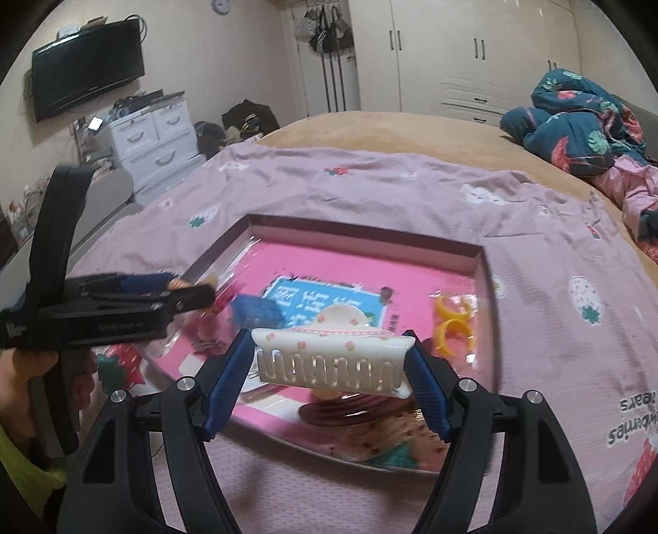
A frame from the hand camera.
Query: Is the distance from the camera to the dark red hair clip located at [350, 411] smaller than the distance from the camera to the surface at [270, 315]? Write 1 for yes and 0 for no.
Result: 1
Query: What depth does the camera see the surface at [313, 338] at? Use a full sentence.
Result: Looking through the camera, the surface at [313, 338] is about 10.7 cm away.
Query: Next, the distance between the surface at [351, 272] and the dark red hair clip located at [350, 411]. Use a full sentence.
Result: In the real scene, the surface at [351, 272] and the dark red hair clip located at [350, 411] are separated by 15.8 cm, point to point.
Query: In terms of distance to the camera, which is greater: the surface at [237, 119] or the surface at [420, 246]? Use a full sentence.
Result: Of the pair the surface at [237, 119] and the surface at [420, 246], the one farther out is the surface at [237, 119].
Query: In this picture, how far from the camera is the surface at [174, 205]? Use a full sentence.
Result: From where the picture was taken, the surface at [174, 205] is about 44.7 cm away.
